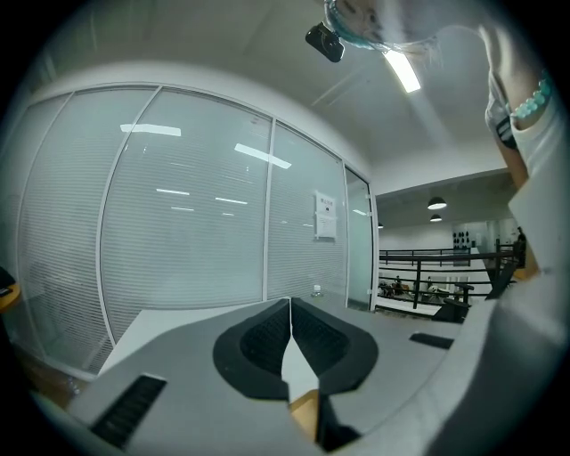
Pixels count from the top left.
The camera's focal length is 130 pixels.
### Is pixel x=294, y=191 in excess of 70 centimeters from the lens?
Yes.

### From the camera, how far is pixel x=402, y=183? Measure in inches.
68.9 inches.

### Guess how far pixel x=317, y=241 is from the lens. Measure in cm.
123.7 centimeters.

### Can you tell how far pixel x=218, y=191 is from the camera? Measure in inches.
31.5 inches.

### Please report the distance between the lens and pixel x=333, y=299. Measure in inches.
52.0 inches.

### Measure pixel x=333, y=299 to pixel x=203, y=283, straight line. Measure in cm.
127.1 centimeters.

